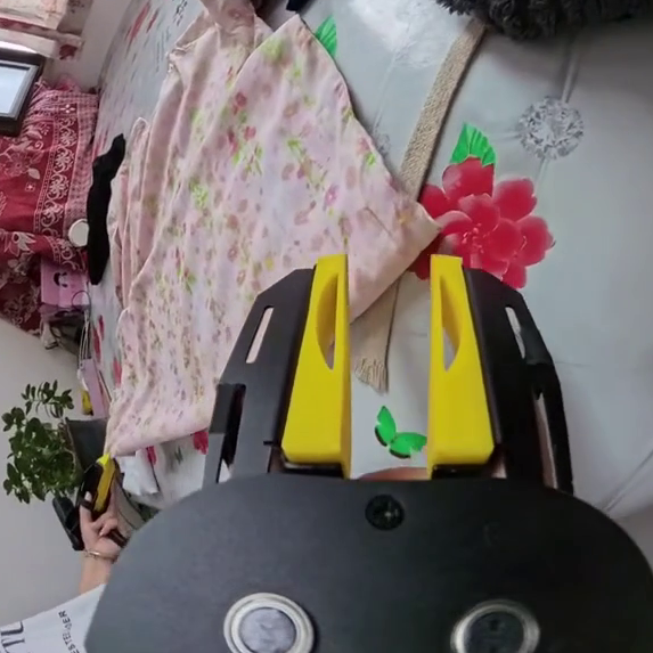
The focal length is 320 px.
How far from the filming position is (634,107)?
3.09 inches

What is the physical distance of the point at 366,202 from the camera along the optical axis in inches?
7.23

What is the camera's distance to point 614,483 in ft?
0.373

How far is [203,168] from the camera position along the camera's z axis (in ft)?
1.064

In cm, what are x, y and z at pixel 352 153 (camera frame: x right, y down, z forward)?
(1.5, -11.2, 18.8)

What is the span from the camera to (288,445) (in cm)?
6.9

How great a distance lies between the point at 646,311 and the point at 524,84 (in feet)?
0.428

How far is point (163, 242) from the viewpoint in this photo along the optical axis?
0.419 meters

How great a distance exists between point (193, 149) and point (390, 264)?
330 millimetres

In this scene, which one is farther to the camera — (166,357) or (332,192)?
(166,357)

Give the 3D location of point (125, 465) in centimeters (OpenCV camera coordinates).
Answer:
(-57.6, 41.2, 80.1)

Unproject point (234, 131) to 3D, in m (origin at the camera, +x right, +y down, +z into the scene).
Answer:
(-0.100, -0.189, 0.278)

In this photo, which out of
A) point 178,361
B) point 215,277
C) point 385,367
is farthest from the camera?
point 178,361

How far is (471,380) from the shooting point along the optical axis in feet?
0.236

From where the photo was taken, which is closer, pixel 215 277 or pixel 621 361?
pixel 621 361

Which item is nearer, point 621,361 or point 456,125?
point 621,361

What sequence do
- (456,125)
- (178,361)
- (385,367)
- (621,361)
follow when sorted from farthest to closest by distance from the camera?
(178,361) → (385,367) → (456,125) → (621,361)

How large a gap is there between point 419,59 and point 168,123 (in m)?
0.420

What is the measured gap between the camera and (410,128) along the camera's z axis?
6.35 inches

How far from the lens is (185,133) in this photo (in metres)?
0.366

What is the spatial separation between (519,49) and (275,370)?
196mm

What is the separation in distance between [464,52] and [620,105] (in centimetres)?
9.5

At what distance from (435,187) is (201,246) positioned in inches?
10.71
